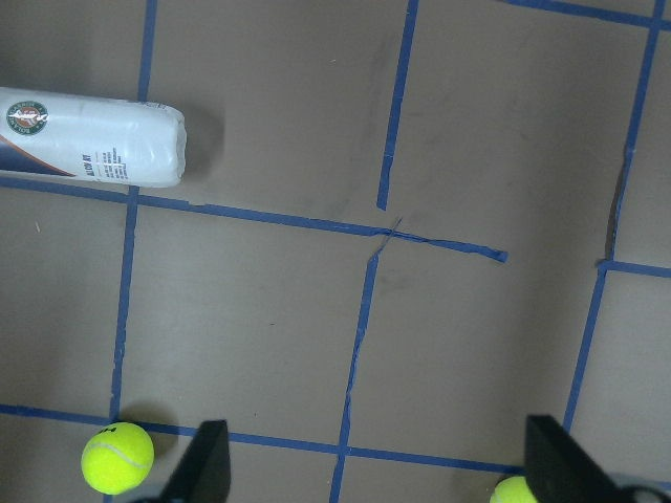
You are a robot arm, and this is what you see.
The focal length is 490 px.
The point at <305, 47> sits 46.1 cm from the camera.
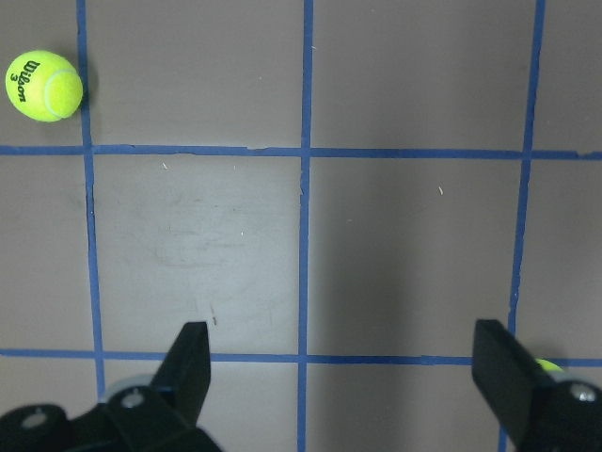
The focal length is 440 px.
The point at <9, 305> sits 50.2 cm from the camera.
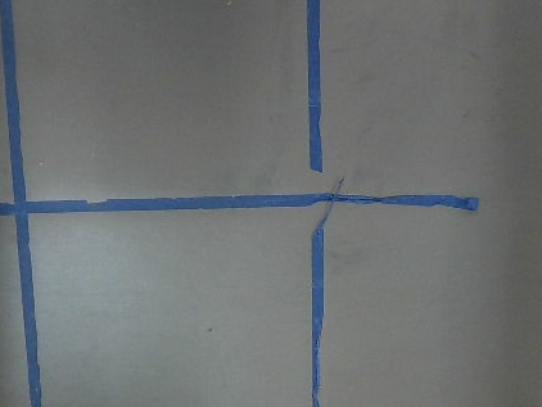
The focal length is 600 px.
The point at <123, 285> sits 49.9 cm from the camera.
